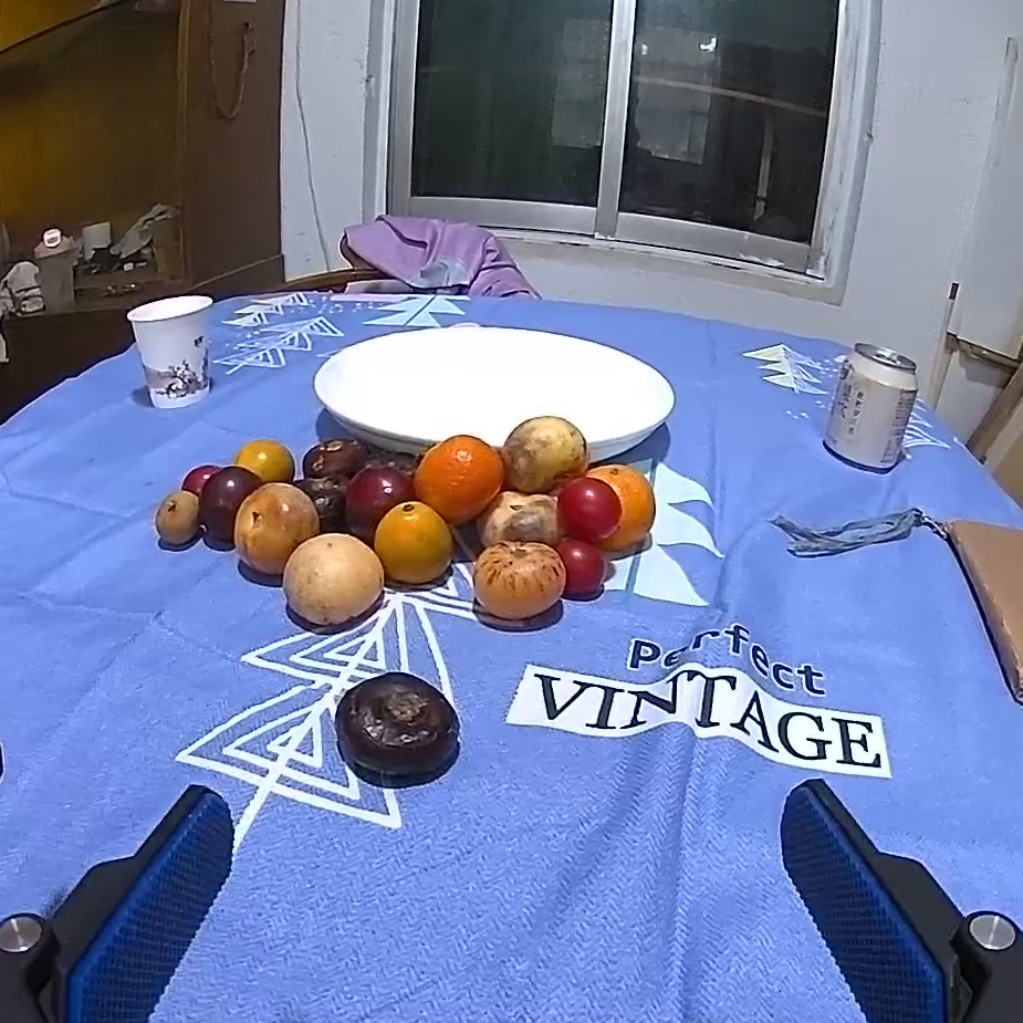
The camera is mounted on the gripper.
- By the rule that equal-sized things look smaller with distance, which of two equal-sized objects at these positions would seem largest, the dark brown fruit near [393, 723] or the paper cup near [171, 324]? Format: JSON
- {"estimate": "the dark brown fruit"}
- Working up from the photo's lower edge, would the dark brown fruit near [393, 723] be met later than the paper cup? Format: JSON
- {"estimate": "no"}
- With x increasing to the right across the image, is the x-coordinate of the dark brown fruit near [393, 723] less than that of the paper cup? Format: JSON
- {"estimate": "no"}
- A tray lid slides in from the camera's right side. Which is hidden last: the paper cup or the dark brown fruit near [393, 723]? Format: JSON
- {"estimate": "the paper cup"}
